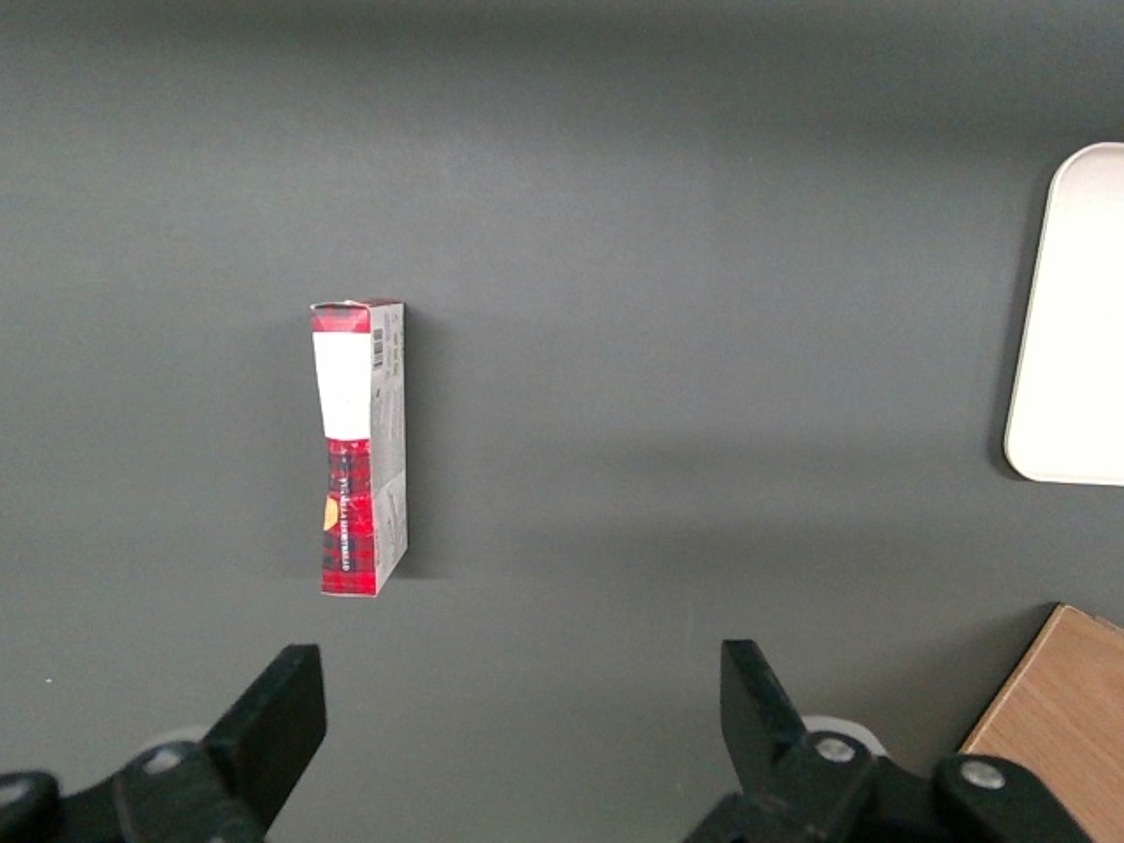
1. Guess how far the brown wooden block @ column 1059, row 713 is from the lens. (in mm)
~532mm
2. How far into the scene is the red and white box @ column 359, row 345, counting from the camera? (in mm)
~426mm
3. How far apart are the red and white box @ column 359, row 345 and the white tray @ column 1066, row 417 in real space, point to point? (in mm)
~540mm
